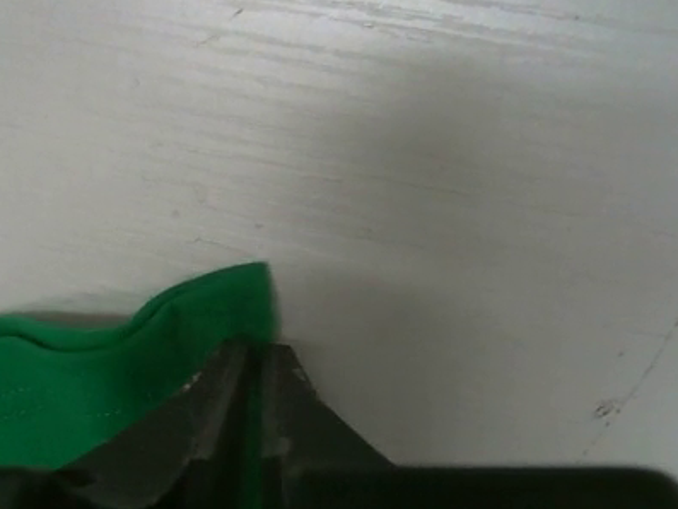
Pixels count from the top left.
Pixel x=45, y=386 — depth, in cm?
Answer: 15.1 centimeters
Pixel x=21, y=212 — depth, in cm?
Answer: 14.6 centimeters
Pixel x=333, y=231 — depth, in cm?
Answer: 14.1 centimeters
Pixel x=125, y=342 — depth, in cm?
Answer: 14.6 centimeters
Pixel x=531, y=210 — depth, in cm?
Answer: 13.6 centimeters
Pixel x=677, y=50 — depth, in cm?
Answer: 12.7 centimeters
